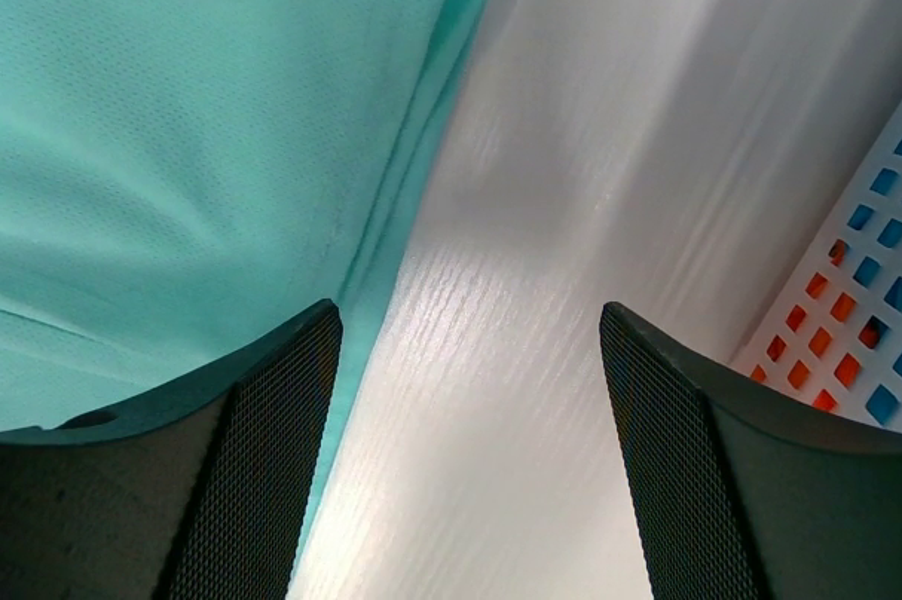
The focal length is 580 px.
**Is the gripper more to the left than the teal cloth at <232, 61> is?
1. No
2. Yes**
1. No

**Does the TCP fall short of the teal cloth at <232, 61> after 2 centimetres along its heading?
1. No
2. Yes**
2. Yes

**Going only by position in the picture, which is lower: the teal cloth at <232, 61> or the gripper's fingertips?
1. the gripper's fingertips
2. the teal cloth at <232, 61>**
1. the gripper's fingertips

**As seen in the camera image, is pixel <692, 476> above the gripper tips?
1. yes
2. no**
2. no

